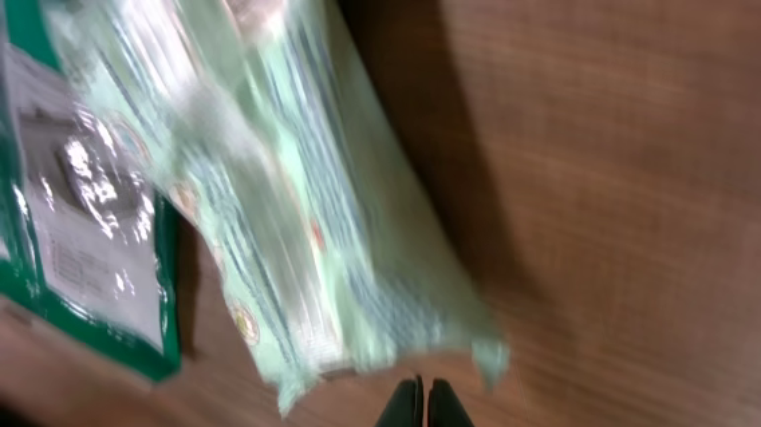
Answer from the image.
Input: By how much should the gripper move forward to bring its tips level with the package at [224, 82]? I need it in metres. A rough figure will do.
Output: Around 0.02 m.
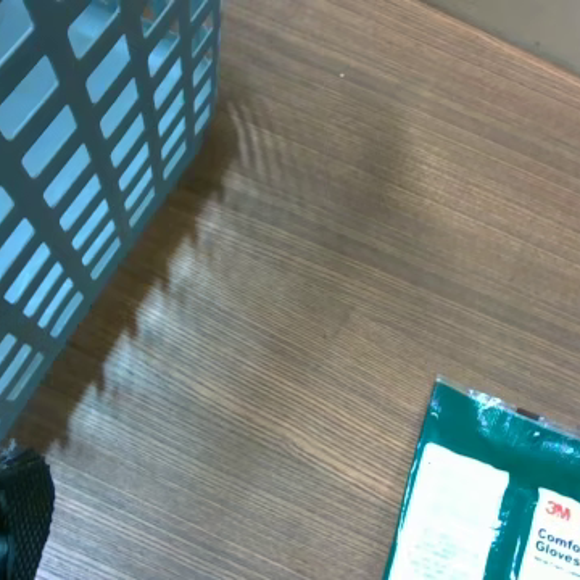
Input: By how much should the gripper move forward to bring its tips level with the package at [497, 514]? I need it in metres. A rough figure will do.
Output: Around 0.15 m.
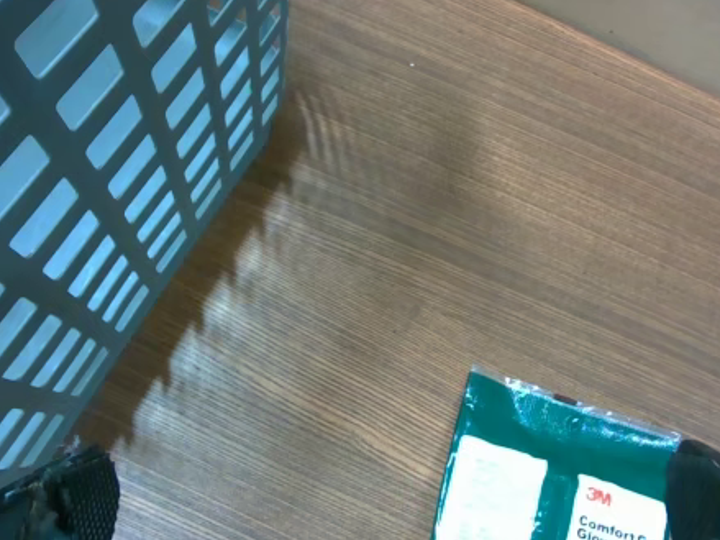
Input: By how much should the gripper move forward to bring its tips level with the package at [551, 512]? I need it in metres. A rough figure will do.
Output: Around 0.14 m.
